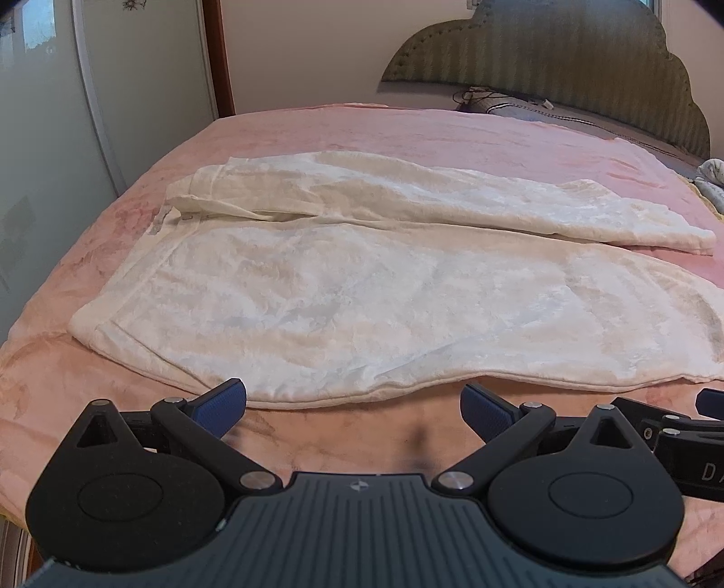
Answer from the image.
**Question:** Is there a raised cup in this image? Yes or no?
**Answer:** no

**Question:** What's the depth to the surface at (x=226, y=363)? I need it in centimeters.
**Answer:** 22 cm or so.

**Question:** pink blanket visible? Yes or no?
**Answer:** yes

**Question:** Depth of the surface at (x=575, y=277) from the viewer? I need it in centimeters.
**Answer:** The surface at (x=575, y=277) sits about 28 cm away.

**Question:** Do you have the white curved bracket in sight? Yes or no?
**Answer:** no

